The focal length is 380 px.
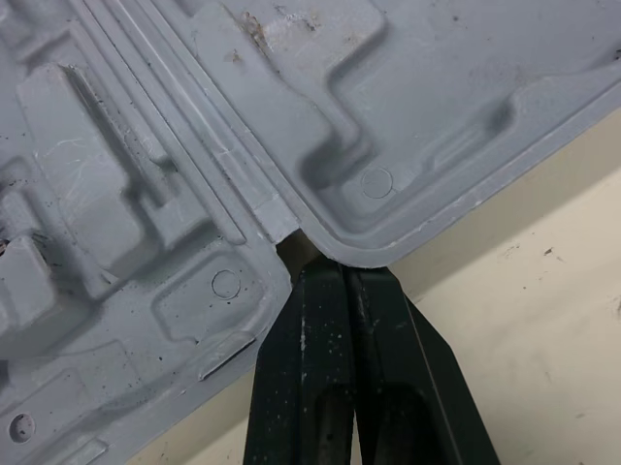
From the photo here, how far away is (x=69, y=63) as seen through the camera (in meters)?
0.118

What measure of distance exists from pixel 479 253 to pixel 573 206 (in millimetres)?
27

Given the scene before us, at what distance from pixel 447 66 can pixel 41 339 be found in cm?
13.1

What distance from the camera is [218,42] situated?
98mm

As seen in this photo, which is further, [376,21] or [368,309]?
[376,21]

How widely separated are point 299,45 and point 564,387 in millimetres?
112

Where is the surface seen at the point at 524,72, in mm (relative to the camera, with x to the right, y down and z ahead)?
(55, -43, 95)

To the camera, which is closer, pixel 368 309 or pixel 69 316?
pixel 368 309

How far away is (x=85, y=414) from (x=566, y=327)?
125mm

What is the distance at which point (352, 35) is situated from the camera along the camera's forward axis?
0.102m

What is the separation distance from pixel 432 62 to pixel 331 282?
6.6cm

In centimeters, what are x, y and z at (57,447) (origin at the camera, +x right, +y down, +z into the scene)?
(-6.2, 5.1, 9.2)

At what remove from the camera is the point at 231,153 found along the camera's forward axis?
91 mm

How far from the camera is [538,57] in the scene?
0.311ft

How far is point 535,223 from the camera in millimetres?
98

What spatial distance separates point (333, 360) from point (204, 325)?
49mm

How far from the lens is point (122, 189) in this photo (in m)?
0.096

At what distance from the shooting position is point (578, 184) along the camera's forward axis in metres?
0.097

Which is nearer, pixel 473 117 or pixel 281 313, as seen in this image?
pixel 281 313

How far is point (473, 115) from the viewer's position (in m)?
0.096

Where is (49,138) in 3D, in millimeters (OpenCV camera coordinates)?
(-71, -27, 101)
